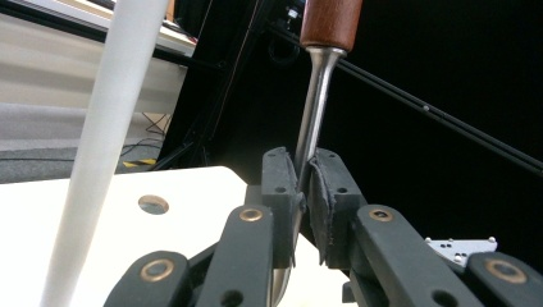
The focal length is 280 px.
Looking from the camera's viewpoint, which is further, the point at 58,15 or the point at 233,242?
the point at 58,15

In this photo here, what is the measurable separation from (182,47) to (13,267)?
1.43 metres

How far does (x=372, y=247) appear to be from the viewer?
64 millimetres

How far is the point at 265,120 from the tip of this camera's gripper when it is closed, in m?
1.32

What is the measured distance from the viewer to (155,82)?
1568 mm

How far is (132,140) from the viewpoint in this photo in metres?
1.74

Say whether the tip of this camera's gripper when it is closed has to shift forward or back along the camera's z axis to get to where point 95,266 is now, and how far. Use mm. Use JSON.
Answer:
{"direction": "forward", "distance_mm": 199}

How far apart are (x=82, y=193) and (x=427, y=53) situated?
1.15 meters

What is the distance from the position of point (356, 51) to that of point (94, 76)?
1.20 meters

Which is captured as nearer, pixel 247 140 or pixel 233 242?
pixel 233 242

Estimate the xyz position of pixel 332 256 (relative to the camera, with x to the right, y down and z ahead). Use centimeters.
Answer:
(1.8, 3.1, 8.2)

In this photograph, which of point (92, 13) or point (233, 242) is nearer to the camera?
point (233, 242)

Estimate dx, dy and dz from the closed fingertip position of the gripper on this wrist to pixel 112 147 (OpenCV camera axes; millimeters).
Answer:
(-86, -9, 19)

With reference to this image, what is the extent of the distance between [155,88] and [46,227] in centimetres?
140.3

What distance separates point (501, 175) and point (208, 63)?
122.2 centimetres

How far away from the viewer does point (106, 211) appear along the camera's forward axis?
38.7 centimetres

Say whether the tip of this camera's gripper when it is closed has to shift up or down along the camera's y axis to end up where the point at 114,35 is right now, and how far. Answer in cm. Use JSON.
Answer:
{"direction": "up", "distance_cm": 5.5}

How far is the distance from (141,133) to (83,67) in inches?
24.88

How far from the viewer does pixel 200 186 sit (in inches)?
21.82

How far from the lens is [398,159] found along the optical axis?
1.08 meters

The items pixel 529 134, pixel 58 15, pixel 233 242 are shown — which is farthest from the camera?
pixel 529 134

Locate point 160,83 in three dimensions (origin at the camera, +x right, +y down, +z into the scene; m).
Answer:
(-0.637, -0.402, 1.599)

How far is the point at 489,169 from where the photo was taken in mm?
933

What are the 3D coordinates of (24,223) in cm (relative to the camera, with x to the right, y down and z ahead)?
(-28.3, 8.1, 31.6)

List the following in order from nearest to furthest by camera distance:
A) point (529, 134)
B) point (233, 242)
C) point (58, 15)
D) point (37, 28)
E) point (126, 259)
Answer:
point (233, 242) < point (126, 259) < point (58, 15) < point (529, 134) < point (37, 28)

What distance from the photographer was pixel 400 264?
57 millimetres

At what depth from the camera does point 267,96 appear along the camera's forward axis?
1.41 m
